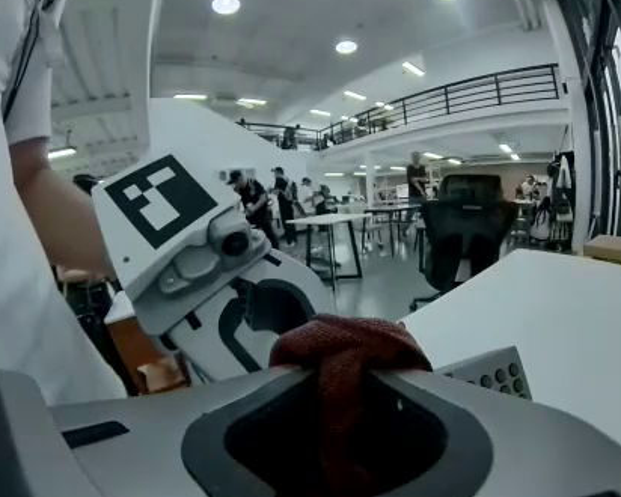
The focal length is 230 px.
Is the spot at pixel <172, 298> or is the spot at pixel <246, 279> the farther one from the camera? Answer in a sentence. -> The spot at pixel <246, 279> is more distant.
Is the spot at pixel <437, 363> or is the spot at pixel <192, 167> the farther one from the camera? Answer in a sentence. -> The spot at pixel <437, 363> is more distant.
Need depth of the spot at pixel <511, 378> from the camera. Answer in a sentence. -> It's about 10.7 centimetres away.
Tell me the distance from the viewpoint to the spot at pixel <235, 294>. Tell me briefly. -> 14.7 centimetres.
What's the depth of the spot at pixel <174, 195> in this frame? Answer in a sentence. -> It's about 13.4 centimetres away.
how far between the spot at pixel <246, 279> and the spot at pixel <235, 294>
Tell me briefly. -> Somewhere around 1.3 centimetres.
